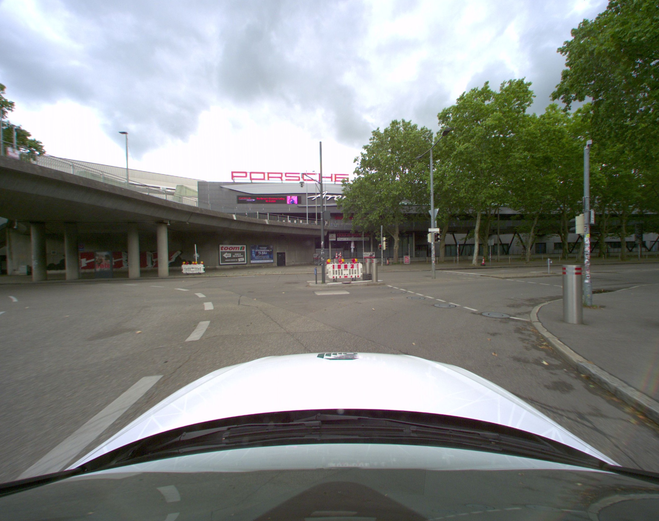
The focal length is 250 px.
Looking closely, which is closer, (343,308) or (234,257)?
(343,308)

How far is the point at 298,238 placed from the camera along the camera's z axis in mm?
41165

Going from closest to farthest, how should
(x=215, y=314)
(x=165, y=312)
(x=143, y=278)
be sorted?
(x=215, y=314) → (x=165, y=312) → (x=143, y=278)

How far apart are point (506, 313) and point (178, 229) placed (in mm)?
32743

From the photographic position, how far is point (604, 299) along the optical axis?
822cm

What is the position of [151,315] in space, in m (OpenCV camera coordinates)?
(-5.15, 1.56, 6.95)

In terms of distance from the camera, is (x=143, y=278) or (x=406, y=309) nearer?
(x=406, y=309)

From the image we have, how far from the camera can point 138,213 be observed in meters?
19.8

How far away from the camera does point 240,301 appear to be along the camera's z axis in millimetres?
9175

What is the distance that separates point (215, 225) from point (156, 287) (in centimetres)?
1396

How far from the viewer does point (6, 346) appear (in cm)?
450

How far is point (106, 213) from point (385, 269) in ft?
82.6

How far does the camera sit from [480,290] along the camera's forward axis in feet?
35.7

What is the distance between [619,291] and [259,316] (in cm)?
1383

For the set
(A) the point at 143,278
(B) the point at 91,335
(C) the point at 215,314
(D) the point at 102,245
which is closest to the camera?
(B) the point at 91,335

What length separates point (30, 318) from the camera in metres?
6.76

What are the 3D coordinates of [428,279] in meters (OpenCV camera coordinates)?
(5.76, 1.23, 15.10)

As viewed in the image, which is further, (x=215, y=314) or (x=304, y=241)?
(x=304, y=241)

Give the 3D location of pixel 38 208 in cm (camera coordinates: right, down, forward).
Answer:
(-2080, -347, 1732)

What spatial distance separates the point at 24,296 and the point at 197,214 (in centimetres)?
1419

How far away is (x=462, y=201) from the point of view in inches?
1091

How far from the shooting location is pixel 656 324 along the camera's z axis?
5.15 metres

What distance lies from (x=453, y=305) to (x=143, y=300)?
1134 centimetres
